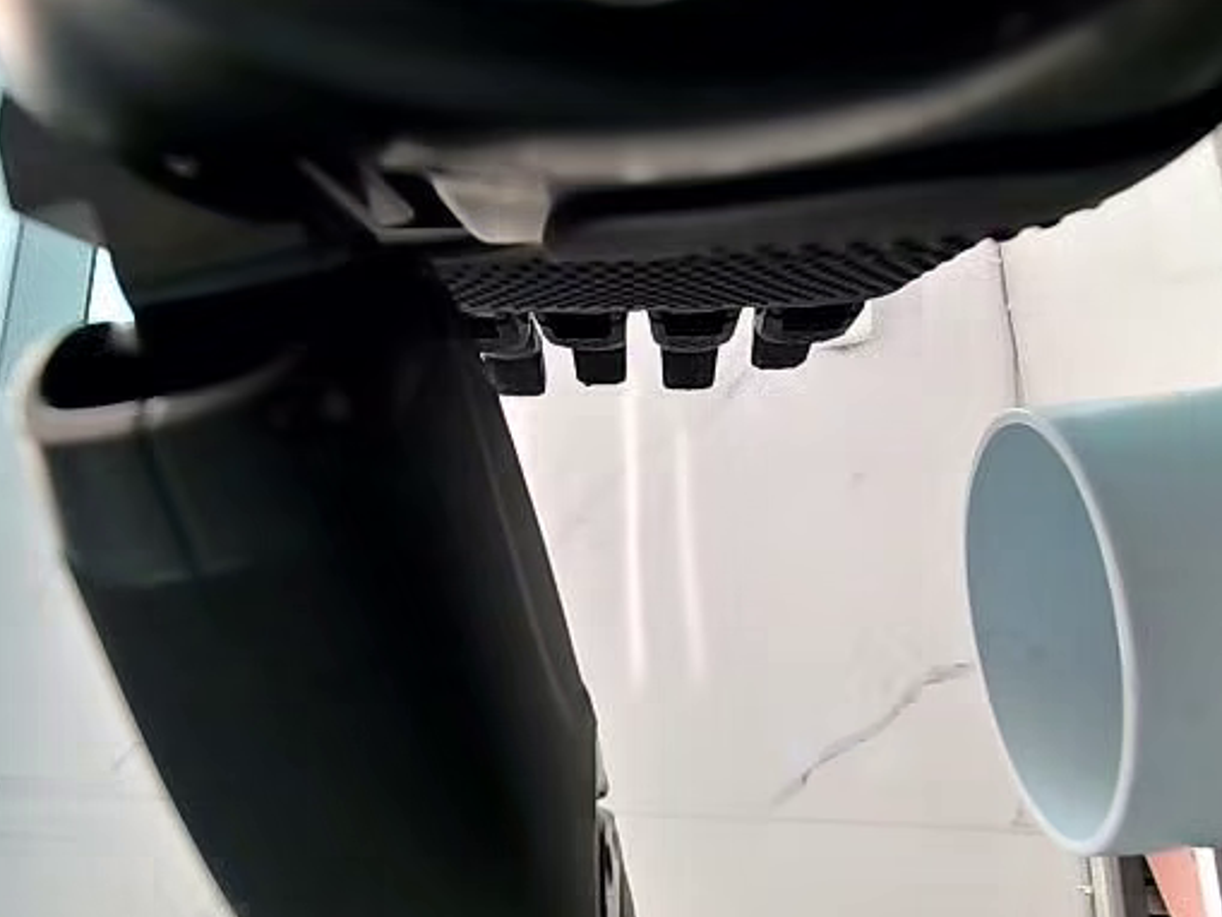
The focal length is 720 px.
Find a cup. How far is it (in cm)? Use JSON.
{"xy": [1177, 548], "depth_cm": 9.8}
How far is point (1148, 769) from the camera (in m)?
0.100
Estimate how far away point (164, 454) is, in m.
0.044
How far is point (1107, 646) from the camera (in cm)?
15.1
